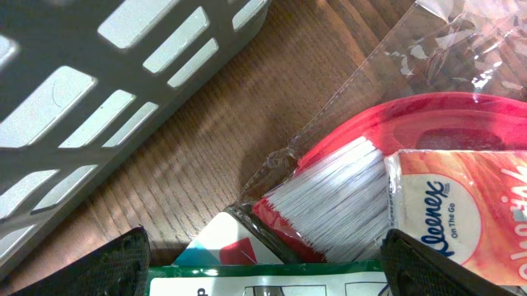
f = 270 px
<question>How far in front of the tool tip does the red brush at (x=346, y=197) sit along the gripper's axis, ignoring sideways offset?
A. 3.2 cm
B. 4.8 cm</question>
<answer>B. 4.8 cm</answer>
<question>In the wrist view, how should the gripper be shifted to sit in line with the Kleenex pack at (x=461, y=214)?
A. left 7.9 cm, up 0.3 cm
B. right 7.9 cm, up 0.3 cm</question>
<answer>B. right 7.9 cm, up 0.3 cm</answer>
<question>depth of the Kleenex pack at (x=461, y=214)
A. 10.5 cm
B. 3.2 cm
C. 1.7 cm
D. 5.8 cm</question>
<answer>A. 10.5 cm</answer>
